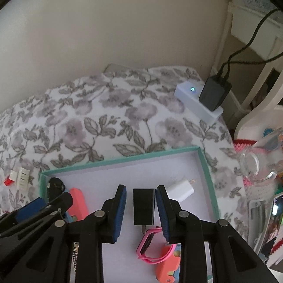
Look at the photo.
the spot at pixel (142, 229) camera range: 16.6 centimeters
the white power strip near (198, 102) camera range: 25.8 centimeters
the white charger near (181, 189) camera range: 16.5 centimeters
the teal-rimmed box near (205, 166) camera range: 19.8 centimeters
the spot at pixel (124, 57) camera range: 36.1 centimeters
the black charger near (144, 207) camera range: 15.8 centimeters
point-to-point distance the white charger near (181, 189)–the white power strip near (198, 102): 18.7 centimeters
